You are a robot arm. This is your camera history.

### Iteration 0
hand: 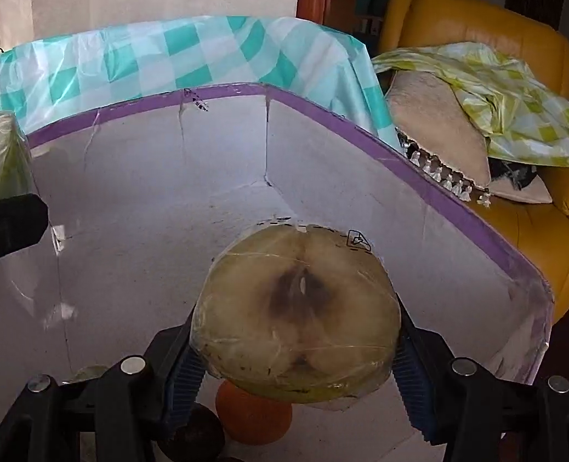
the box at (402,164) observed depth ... 8.1 inches

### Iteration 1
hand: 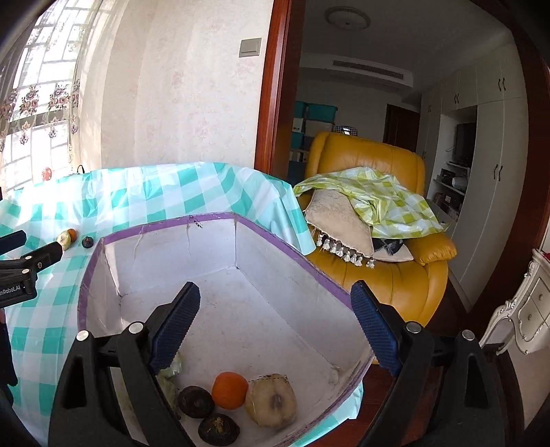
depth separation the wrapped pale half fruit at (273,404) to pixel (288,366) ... 3.0 inches

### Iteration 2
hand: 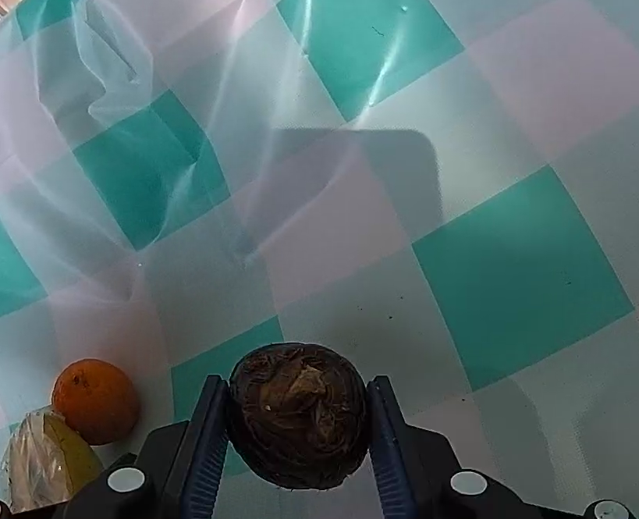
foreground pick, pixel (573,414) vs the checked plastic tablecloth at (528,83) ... pixel (573,414)
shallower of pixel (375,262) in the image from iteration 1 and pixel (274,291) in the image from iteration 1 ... pixel (274,291) in the image from iteration 1
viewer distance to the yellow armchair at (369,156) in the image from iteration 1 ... 46.4 inches
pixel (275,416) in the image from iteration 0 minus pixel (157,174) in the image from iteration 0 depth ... -6.0 inches
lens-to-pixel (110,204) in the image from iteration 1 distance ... 18.7 inches
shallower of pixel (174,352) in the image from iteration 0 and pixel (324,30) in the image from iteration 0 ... pixel (174,352) in the image from iteration 0
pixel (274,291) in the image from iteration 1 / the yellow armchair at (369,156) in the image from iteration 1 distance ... 46.4 inches
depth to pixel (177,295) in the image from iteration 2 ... 8.1 inches
